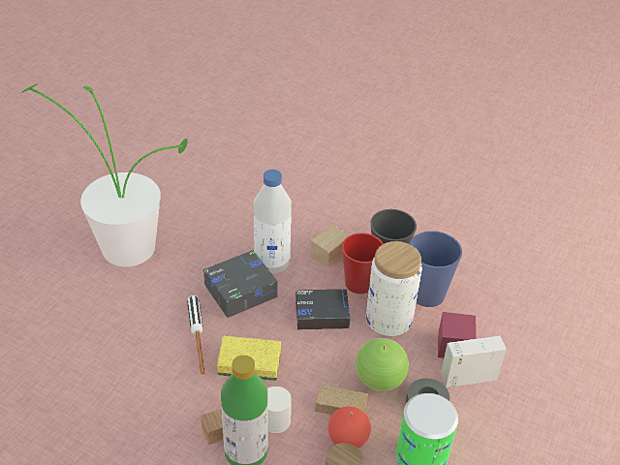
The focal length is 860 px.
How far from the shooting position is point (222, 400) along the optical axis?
3.733ft

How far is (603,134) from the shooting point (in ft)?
6.02

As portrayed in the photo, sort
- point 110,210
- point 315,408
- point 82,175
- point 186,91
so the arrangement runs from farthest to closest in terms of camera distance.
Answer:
point 186,91, point 82,175, point 110,210, point 315,408

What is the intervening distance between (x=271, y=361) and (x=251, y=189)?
44.3 cm

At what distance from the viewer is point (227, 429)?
3.842 feet

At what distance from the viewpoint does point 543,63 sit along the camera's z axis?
6.656 ft

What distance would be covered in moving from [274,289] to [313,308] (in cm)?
7.9

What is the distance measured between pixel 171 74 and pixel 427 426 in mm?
1113

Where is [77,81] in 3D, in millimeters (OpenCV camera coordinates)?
(-524, -339, 1915)

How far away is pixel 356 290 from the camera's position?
146.9 centimetres

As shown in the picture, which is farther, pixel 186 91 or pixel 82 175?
pixel 186 91

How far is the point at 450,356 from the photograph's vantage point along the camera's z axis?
4.250 feet

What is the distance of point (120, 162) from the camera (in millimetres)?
1714

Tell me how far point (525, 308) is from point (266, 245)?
0.45m

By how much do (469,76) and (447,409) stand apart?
1.02 m

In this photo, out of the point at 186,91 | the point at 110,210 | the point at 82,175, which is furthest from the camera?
the point at 186,91

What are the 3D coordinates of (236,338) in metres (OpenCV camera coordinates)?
(-0.117, 0.169, 1.363)

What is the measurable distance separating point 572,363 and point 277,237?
0.52 m

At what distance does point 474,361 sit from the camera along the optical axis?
1306mm

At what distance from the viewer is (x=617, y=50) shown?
6.821 ft

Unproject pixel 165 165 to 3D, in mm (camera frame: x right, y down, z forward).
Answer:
(-291, -135, 1712)

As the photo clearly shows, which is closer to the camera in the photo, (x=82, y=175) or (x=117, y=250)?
(x=117, y=250)

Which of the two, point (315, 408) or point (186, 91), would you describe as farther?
point (186, 91)
